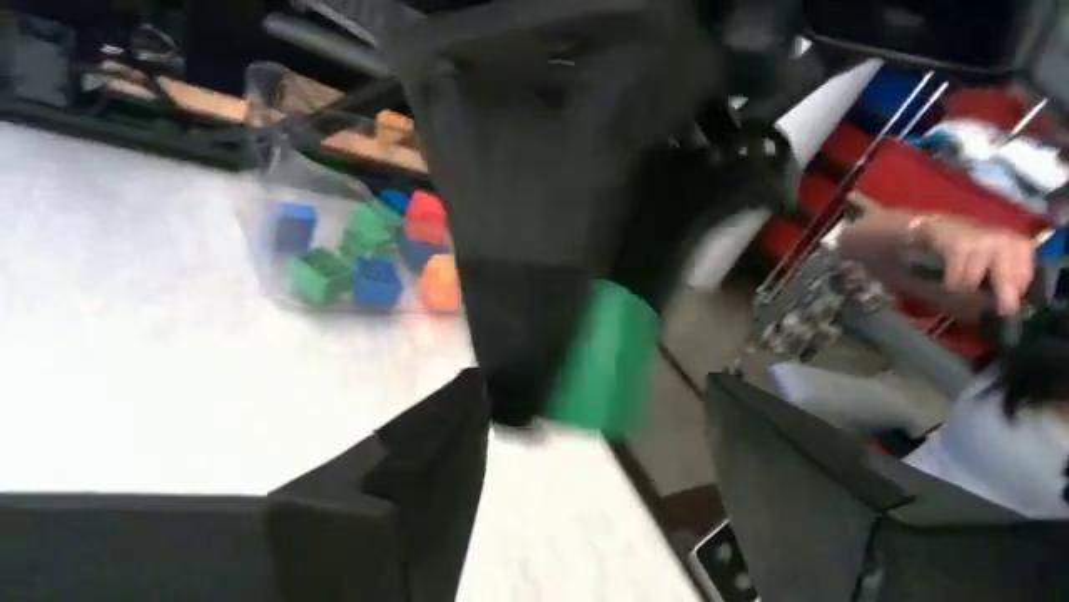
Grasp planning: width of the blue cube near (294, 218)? 0.029 meters
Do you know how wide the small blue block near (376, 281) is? 0.032 meters
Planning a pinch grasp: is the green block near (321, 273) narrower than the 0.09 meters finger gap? yes
